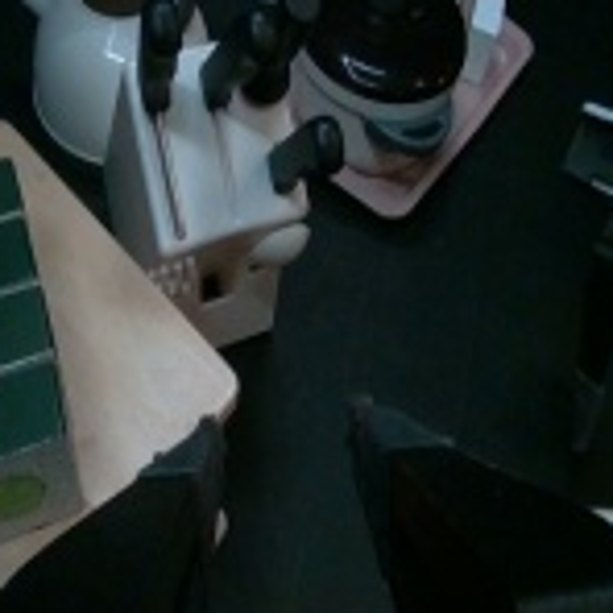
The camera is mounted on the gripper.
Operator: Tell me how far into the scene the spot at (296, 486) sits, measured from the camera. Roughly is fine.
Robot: 38 centimetres.
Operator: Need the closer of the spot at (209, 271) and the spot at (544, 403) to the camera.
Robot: The spot at (209, 271).
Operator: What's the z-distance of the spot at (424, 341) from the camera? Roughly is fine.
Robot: 45 centimetres.
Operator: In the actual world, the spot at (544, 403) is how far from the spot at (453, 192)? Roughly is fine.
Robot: 15 centimetres.
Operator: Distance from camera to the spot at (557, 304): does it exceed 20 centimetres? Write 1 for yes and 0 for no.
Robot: 1
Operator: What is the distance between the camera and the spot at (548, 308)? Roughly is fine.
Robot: 48 centimetres.
